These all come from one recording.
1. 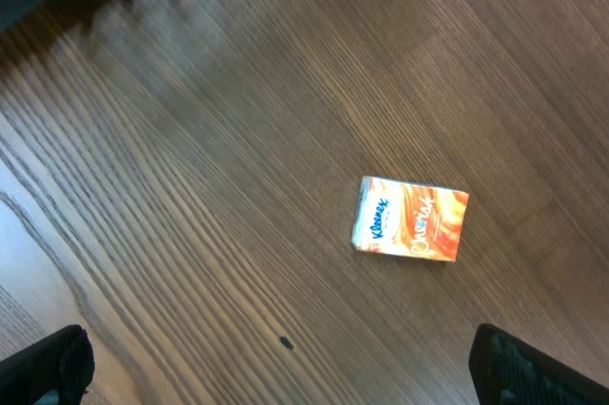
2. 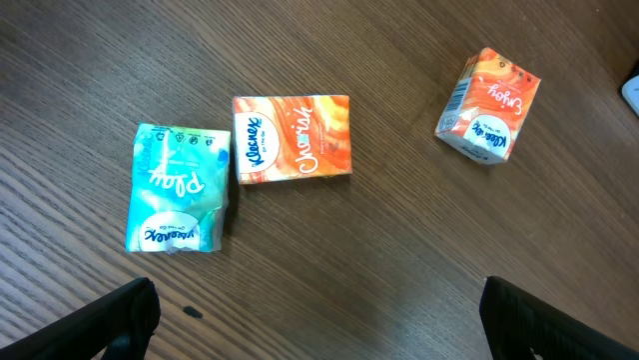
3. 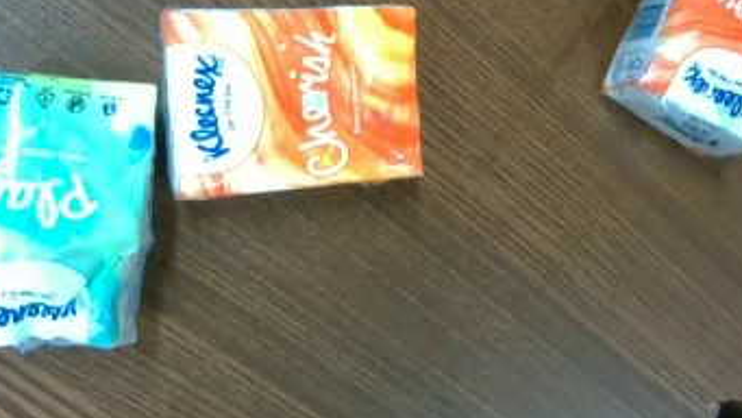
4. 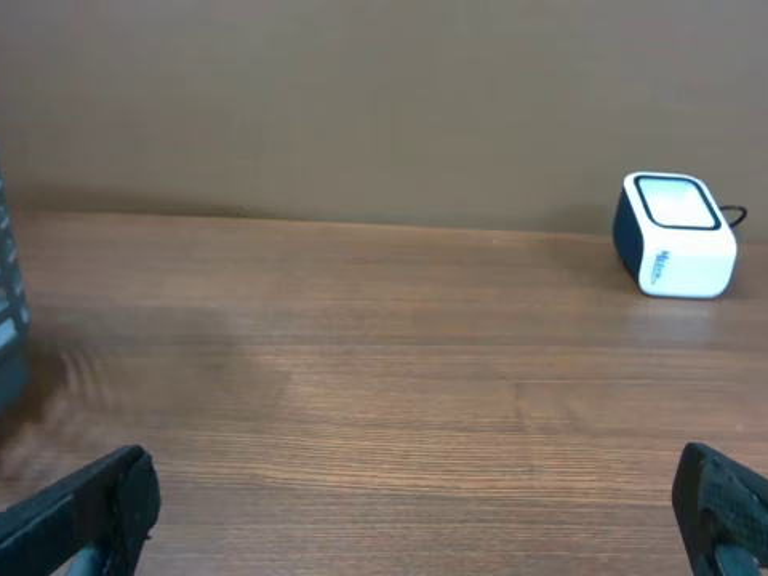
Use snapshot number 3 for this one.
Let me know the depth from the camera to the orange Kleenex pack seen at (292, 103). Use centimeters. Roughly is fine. It's about 20 centimeters away.
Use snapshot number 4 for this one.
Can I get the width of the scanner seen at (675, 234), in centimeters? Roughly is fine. Something like 12 centimeters.
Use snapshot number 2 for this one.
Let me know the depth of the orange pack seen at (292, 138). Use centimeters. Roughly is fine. The camera is 20 centimeters from the orange pack seen at (292, 138).
